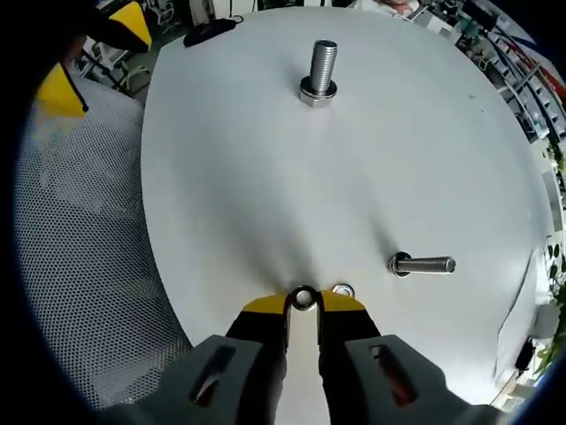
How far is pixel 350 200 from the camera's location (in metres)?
0.141

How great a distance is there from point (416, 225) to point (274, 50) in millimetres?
281

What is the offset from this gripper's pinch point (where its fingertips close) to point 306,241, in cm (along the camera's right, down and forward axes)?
(-0.4, -3.3, 0.5)

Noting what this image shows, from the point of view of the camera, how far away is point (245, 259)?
0.128 m

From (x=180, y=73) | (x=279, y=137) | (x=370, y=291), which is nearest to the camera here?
(x=370, y=291)

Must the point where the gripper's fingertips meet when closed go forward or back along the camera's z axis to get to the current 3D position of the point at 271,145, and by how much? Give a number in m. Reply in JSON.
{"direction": "forward", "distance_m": 0.023}

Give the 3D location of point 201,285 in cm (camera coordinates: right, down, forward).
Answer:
(-7.3, 5.7, 12.1)

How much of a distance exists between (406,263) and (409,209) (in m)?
0.054

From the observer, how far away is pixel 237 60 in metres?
0.185

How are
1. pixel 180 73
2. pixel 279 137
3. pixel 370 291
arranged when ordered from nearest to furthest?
pixel 370 291
pixel 279 137
pixel 180 73

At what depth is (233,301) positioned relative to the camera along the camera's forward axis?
0.393ft

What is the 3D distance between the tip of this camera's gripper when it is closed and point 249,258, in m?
0.050

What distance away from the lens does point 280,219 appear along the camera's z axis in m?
0.136

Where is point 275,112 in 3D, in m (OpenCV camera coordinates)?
(-0.020, -0.093, 0.160)

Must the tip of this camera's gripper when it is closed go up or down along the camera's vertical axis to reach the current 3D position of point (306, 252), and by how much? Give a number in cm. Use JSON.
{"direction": "up", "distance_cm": 2.5}

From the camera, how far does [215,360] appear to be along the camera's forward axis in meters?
0.042

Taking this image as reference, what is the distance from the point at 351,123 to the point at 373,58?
171mm

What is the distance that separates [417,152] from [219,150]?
0.193 m

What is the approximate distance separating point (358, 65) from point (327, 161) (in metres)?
0.175

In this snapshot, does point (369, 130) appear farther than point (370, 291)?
Yes

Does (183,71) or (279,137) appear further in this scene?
(183,71)

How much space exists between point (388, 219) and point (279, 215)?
3.42 inches

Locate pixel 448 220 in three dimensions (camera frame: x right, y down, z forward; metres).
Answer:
(0.152, 0.009, 0.141)

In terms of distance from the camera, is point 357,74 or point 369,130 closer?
point 369,130

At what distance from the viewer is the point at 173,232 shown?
13.0 centimetres

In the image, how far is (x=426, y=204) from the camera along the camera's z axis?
14.3cm

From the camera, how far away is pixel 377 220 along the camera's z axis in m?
0.138
